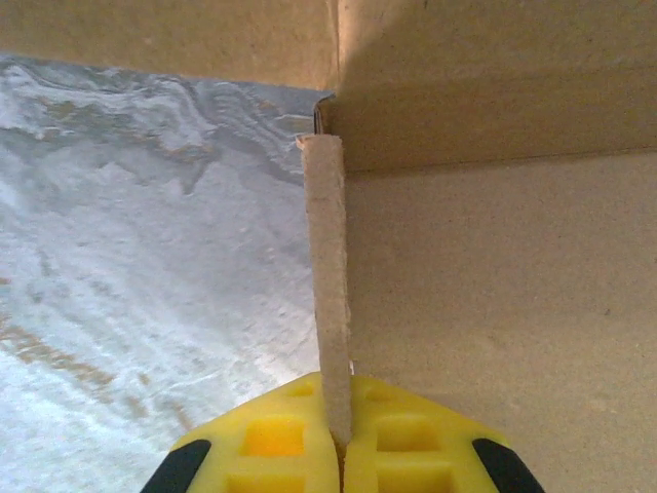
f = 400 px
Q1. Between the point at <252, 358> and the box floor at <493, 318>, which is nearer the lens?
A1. I'd say the box floor at <493, 318>.

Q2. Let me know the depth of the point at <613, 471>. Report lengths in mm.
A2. Somewhere near 104 millimeters.

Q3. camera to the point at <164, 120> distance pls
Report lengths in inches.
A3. Depth: 5.1 inches.

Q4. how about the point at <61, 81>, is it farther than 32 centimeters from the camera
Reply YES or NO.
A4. NO

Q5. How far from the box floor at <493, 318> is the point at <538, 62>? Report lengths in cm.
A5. About 6.5 centimeters, straight-line.

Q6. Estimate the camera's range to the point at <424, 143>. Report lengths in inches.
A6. Its depth is about 3.5 inches.

